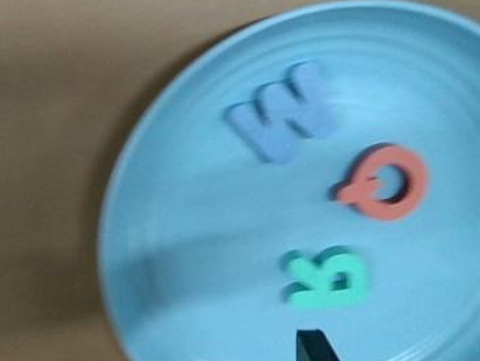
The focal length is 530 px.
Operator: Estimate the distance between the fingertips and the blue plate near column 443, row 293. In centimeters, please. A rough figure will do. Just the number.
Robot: 15
